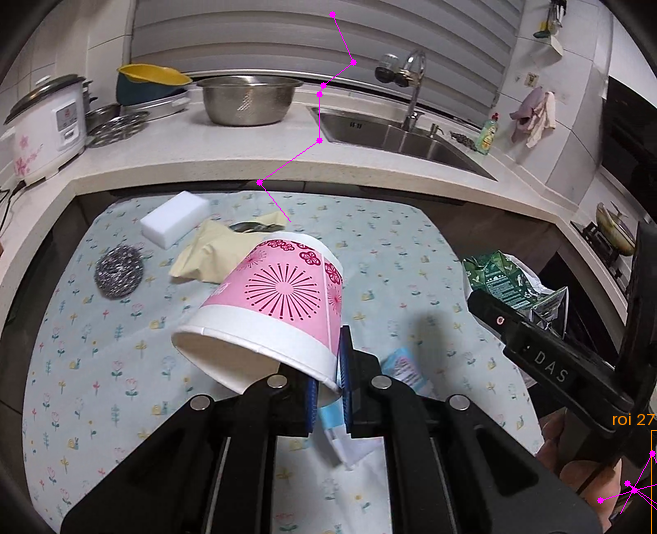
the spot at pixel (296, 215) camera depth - 407 millimetres
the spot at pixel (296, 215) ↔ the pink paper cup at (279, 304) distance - 325 millimetres
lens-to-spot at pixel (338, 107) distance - 827 millimetres
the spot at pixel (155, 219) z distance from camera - 304 millimetres
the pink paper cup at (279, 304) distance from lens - 99 millimetres
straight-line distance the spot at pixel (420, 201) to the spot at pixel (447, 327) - 331 millimetres
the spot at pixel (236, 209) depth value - 394 millimetres
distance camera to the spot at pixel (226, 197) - 411 millimetres
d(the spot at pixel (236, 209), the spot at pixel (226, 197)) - 42 millimetres
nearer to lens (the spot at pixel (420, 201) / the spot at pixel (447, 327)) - The spot at pixel (447, 327)
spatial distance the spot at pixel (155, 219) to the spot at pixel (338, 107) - 803 millimetres
